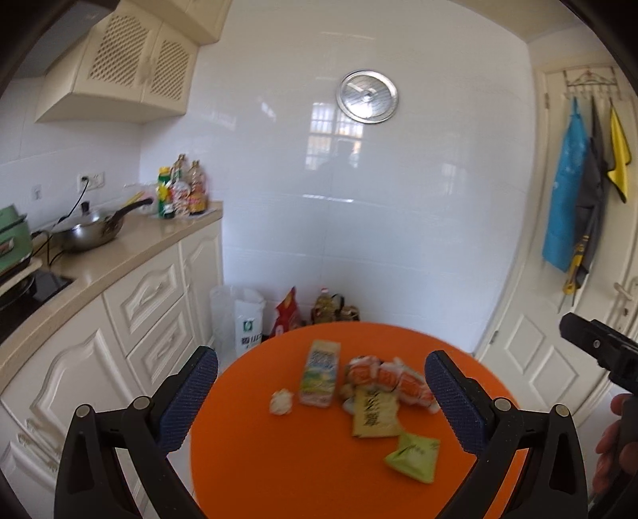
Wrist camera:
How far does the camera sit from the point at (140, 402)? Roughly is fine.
6 centimeters.
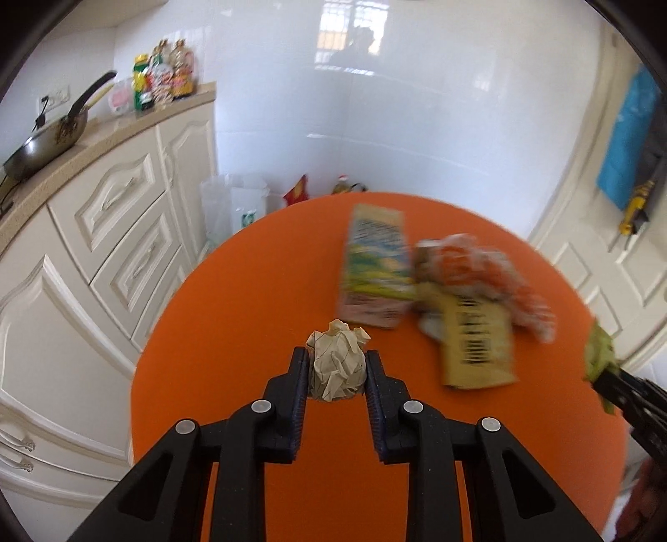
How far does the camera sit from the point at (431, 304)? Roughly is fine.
21 centimeters.
